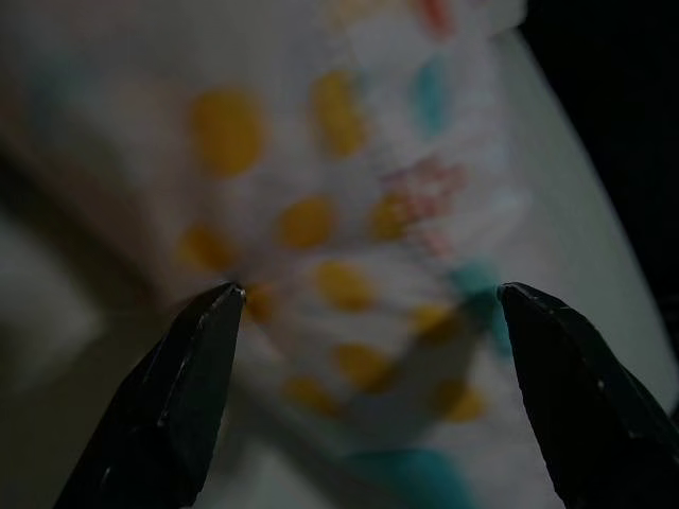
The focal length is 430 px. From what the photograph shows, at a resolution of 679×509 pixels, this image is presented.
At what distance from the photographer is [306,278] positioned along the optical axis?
0.106m

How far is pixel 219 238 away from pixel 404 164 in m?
0.047

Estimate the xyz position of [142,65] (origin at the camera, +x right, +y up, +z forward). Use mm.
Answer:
(-38, 36, 81)

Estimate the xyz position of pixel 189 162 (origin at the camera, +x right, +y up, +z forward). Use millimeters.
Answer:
(-32, 19, 90)

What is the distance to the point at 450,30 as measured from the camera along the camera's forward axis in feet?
0.367

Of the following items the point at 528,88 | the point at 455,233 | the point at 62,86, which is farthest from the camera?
the point at 528,88

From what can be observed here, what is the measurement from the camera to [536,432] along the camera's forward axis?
0.095 m

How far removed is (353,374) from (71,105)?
3.49 inches

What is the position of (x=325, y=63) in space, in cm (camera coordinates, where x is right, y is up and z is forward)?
(-0.4, 3.9, 8.8)

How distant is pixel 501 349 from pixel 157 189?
0.095m

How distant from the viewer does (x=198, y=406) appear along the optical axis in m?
0.082

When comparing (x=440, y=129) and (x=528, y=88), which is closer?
(x=440, y=129)

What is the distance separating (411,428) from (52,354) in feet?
0.337

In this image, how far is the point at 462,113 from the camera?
0.380 ft

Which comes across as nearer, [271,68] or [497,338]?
[271,68]

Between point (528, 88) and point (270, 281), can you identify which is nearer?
point (270, 281)

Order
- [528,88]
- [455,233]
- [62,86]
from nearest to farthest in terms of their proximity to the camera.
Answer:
[62,86]
[455,233]
[528,88]

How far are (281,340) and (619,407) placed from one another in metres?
0.076

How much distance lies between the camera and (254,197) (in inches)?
3.76

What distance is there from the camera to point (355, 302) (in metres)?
0.109

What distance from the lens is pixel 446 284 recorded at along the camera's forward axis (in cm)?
11.2

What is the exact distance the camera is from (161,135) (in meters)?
0.087

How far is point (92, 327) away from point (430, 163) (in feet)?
0.358
